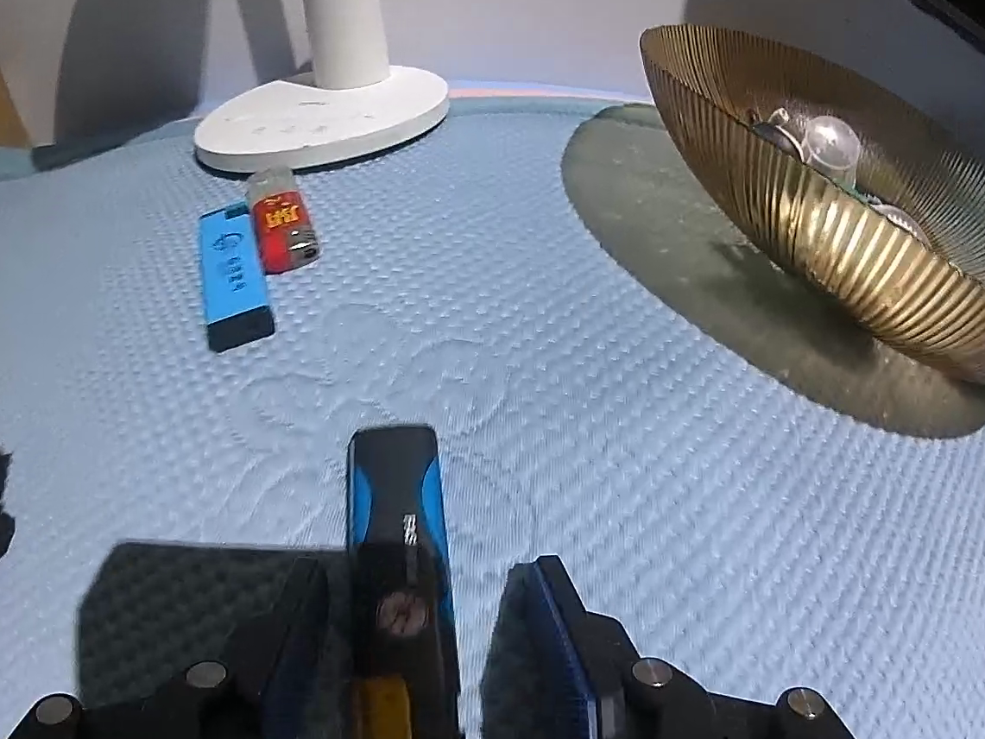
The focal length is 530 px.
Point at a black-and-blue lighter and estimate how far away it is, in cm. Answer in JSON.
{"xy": [404, 582], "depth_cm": 11.1}
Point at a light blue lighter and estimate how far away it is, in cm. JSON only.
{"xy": [235, 277], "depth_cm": 17.8}
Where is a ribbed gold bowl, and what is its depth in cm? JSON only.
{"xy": [849, 239], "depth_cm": 10.7}
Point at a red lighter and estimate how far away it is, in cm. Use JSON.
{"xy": [284, 228], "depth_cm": 19.5}
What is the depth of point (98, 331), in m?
0.188
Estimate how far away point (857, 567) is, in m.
0.109
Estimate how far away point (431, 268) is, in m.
0.188
